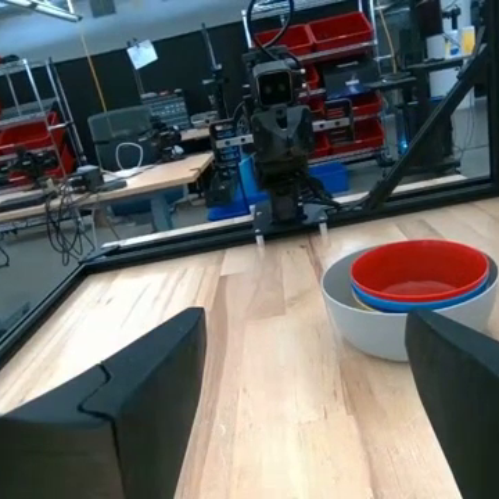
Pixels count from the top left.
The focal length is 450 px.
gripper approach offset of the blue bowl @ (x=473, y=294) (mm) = 229
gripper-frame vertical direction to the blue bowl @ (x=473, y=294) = down
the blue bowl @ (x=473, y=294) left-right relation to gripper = right
